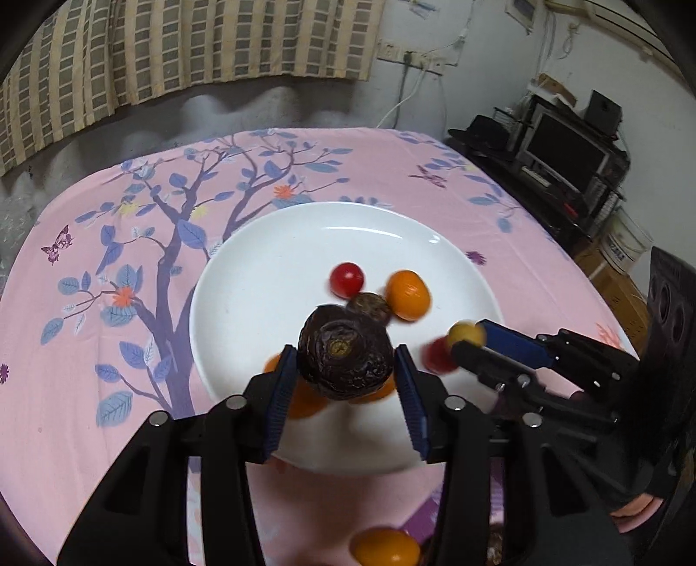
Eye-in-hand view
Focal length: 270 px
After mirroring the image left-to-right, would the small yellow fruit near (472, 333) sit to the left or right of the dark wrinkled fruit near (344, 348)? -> left
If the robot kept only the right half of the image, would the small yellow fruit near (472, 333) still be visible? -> yes
